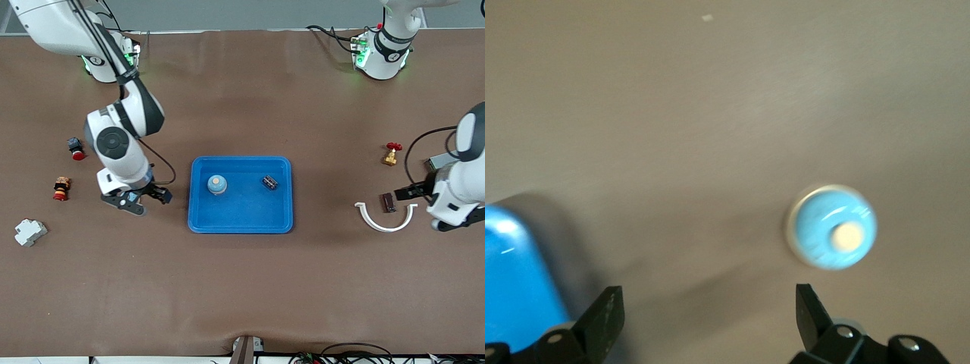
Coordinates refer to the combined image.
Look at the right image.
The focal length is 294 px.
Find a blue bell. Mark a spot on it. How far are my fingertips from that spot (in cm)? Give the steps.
Where the fingertips would meet: pixel (709, 289), depth: about 16.4 cm
Blue bell: pixel (833, 226), depth: about 20.4 cm
Forward = object depth - fingertip depth = 20.4 - 16.4 = 4.0 cm
Right of the fingertips: about 8.3 cm
Down from the fingertips: about -3.0 cm
Total distance = sqrt(forward^2 + right^2 + down^2) = sqrt(4.0^2 + 8.3^2 + (-3.0)^2) = 9.7 cm
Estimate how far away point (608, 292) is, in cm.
13.8
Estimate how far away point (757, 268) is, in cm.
24.1
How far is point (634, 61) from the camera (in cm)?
22.4
